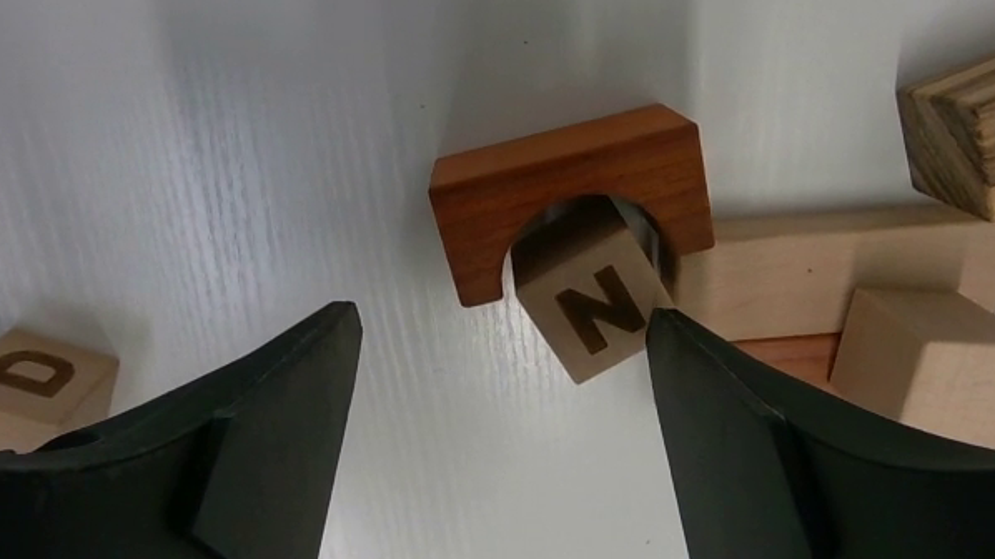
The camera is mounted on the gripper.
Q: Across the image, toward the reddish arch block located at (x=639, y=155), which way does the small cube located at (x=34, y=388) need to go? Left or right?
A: right
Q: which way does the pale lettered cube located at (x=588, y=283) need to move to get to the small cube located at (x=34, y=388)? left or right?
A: left
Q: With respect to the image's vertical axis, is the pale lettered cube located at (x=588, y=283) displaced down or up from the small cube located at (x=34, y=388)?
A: up
